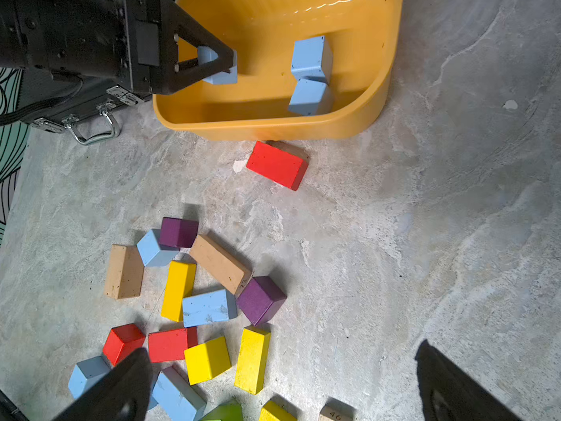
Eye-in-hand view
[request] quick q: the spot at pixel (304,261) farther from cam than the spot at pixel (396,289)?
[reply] yes
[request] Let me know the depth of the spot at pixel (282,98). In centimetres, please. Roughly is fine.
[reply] 29 cm
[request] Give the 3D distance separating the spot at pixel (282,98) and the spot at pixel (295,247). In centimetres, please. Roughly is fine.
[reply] 15 cm
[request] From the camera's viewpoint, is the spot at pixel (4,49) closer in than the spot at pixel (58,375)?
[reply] yes
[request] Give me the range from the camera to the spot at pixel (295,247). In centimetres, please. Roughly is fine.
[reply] 26 cm
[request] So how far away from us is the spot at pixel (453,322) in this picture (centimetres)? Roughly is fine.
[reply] 20 cm
